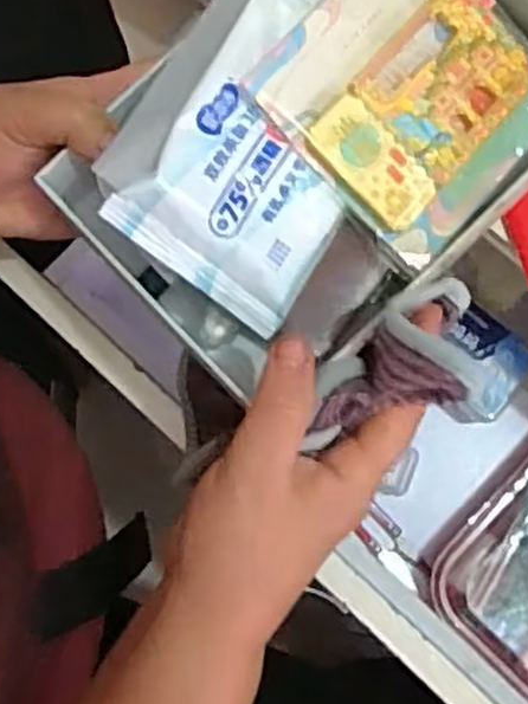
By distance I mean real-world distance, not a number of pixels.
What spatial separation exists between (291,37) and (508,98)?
91mm

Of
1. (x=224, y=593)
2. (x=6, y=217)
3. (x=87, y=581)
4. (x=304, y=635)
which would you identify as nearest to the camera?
(x=224, y=593)

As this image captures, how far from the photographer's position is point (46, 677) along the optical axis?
1.336ft

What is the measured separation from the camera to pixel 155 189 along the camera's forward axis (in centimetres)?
29.9

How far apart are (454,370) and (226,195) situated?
0.103 meters

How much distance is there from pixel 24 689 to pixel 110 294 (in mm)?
224

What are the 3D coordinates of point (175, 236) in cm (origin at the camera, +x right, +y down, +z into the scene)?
(-3.3, -4.3, 30.9)

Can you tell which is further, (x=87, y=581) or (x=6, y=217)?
(x=87, y=581)

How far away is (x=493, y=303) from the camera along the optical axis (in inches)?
22.00

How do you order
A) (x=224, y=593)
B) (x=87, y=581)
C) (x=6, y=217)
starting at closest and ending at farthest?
(x=224, y=593) < (x=6, y=217) < (x=87, y=581)

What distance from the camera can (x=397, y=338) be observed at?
11.37 inches

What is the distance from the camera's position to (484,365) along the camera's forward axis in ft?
1.809

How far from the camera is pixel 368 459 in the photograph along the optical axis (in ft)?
1.055

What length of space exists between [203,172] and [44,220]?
0.101 metres

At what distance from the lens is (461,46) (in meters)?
0.324

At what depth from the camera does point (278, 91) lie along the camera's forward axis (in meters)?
0.308

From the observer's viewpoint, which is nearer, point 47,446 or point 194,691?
point 194,691

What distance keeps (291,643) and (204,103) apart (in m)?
0.349

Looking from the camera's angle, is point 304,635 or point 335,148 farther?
point 304,635

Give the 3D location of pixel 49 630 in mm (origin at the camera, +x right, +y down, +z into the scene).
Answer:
(-105, 135, 420)

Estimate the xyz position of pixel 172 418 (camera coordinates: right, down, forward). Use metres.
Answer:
(-0.047, 0.033, 0.432)

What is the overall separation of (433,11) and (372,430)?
164 millimetres

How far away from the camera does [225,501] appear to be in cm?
29.8
